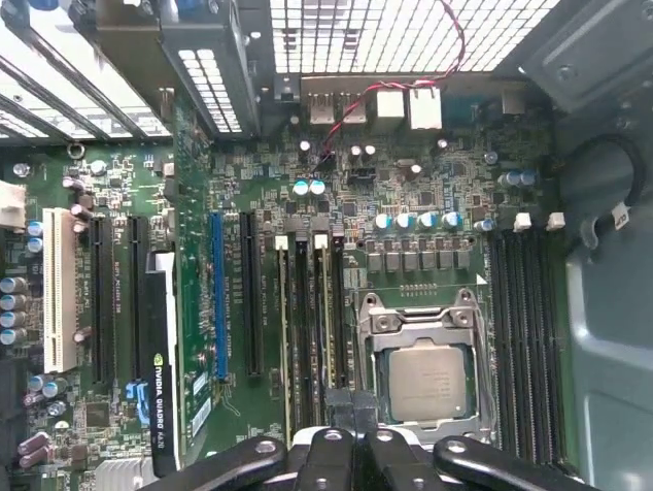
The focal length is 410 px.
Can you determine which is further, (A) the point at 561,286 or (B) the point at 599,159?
(A) the point at 561,286

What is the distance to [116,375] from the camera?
222mm

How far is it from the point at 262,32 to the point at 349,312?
148 mm

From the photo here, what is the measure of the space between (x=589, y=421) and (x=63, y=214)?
1.030ft

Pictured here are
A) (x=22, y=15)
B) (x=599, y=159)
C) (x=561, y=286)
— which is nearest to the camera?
(x=22, y=15)

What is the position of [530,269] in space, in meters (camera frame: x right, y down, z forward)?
(0.121, 0.014, 0.242)

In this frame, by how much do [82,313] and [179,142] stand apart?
120mm

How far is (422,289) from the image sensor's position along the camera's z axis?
0.779 ft

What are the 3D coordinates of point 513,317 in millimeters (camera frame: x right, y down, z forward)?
(110, 42, 239)

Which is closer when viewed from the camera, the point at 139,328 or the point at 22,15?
the point at 22,15

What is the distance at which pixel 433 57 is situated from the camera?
0.19 metres

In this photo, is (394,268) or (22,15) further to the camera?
(394,268)

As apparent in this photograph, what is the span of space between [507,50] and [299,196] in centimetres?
12.7

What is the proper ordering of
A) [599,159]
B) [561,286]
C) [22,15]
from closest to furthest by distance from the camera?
1. [22,15]
2. [599,159]
3. [561,286]

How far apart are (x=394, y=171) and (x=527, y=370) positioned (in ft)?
0.46

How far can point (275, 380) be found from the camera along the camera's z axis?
0.749ft

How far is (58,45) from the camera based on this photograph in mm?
140

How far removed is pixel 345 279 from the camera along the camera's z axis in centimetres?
23.6

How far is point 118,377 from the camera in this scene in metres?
0.22

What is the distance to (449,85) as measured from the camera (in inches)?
8.68

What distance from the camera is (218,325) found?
219 millimetres

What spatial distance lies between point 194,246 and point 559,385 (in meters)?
0.22

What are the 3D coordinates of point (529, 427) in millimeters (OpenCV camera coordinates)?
(118, 106, 234)
